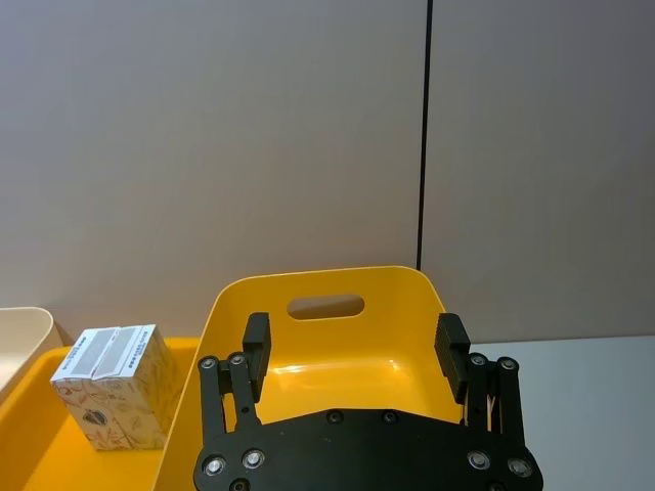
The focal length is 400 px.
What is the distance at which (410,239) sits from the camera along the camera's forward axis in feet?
1.301

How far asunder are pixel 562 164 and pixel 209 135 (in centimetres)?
30.9

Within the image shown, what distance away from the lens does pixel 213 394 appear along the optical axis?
0.439ft

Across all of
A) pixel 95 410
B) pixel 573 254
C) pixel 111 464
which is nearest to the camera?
pixel 95 410

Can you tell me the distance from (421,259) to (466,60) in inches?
7.30

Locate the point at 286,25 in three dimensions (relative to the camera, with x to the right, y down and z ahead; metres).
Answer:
(-0.033, -0.166, 0.300)

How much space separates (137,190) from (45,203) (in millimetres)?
94

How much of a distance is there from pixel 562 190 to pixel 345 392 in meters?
0.288

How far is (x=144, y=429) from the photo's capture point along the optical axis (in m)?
0.350

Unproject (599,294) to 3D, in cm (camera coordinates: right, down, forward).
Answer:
(28.7, 5.2, 42.4)

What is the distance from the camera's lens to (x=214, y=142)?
0.347 m

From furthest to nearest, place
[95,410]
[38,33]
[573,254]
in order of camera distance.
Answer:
1. [573,254]
2. [95,410]
3. [38,33]

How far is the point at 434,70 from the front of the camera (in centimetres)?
31.4

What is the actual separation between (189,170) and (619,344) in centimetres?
48.8

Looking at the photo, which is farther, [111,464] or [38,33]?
[111,464]

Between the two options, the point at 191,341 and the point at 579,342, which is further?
the point at 579,342

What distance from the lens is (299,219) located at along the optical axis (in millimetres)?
385

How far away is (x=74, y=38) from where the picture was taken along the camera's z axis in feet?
1.006

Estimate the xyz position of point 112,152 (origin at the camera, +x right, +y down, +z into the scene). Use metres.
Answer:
(-0.193, -0.082, 0.354)

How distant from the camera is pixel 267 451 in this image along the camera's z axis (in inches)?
4.31

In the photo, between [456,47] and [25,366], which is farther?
[25,366]

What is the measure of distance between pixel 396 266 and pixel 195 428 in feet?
0.747

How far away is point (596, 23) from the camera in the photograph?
0.295 metres
